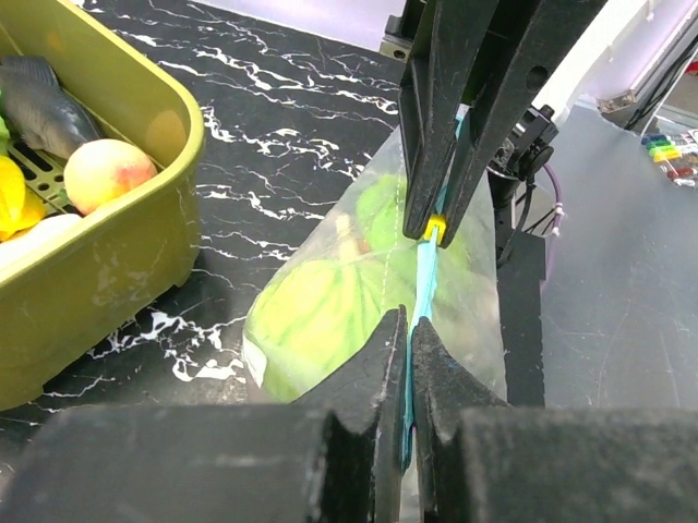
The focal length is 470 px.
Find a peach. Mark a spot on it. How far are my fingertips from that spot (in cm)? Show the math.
Where the fingertips would meet: at (408, 325), depth ≈ 14.9 cm
Peach: at (109, 166), depth ≈ 38.7 cm
Forward = object depth - fingertip depth = 38.7 - 14.9 = 23.8 cm
Right of the fingertips ≈ -25.1 cm
Down from the fingertips ≈ -10.2 cm
Straight-line distance = √(forward² + right² + down²) = √(23.8² + (-25.1)² + (-10.2)²) = 36.1 cm
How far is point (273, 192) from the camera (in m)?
0.529
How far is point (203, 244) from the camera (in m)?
0.474
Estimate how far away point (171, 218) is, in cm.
35.0
